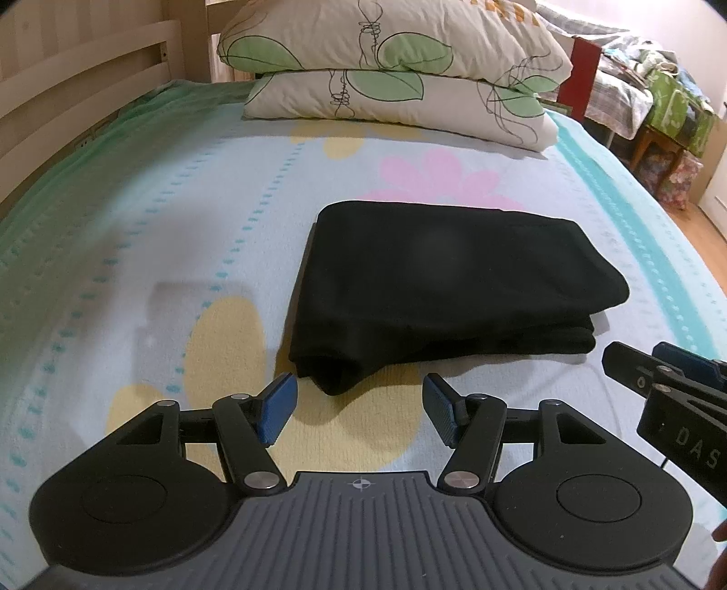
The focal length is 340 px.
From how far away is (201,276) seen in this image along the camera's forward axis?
0.312m

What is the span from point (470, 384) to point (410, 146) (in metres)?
0.430

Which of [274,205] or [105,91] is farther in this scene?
[105,91]

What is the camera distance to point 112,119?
1.982 feet

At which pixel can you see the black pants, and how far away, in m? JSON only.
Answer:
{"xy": [450, 291], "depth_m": 0.282}

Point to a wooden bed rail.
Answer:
(67, 66)

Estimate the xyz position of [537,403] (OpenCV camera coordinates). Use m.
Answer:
(0.144, 0.080, 0.239)

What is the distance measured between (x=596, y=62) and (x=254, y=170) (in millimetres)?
1160

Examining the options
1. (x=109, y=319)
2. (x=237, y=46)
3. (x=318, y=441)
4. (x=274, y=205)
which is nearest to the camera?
(x=318, y=441)

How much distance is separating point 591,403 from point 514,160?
0.469 m

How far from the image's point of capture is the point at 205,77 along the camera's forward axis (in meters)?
0.843

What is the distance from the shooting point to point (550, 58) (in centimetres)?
43.5

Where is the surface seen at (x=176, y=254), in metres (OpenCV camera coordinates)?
(-0.201, -0.055, 0.330)

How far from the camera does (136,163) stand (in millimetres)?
480

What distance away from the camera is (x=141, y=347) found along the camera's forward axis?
0.253m

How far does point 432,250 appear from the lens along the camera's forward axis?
31.8 cm

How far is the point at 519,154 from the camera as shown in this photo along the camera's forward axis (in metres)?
0.558

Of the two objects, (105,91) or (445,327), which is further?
(105,91)

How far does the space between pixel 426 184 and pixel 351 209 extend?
149mm
